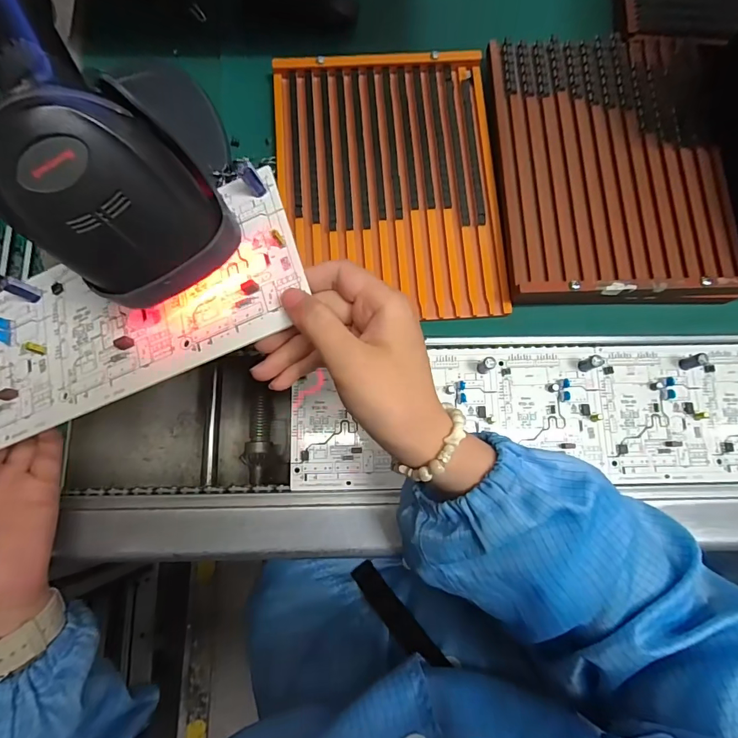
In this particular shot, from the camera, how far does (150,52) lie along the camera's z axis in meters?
0.40

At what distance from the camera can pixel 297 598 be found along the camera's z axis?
1.504 feet

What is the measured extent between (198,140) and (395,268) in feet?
0.68

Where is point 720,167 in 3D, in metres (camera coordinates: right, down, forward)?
(0.290, -0.165, 0.352)

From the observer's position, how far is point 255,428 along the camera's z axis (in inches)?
16.18

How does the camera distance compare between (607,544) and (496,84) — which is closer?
(607,544)

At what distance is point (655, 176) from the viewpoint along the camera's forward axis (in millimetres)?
350

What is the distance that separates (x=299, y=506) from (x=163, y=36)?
0.44 m

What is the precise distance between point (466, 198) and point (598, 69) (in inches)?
6.61

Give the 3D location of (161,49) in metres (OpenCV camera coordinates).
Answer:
(-0.190, -0.293, 0.398)

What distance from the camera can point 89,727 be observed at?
0.878 ft

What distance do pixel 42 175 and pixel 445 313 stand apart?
259 mm

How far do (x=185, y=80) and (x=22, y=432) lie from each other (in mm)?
329

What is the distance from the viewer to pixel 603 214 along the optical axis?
341mm

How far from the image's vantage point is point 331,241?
34.9cm

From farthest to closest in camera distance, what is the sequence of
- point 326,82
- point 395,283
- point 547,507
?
point 326,82 → point 395,283 → point 547,507

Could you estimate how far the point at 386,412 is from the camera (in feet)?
0.71

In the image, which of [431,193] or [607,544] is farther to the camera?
[431,193]

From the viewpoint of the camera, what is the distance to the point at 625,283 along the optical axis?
320 millimetres

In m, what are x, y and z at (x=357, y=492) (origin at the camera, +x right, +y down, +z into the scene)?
(-0.009, 0.098, 0.333)

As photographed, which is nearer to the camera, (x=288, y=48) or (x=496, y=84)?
(x=496, y=84)

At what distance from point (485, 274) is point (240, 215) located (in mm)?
195

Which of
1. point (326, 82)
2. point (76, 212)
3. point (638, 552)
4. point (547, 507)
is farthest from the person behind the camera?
point (326, 82)
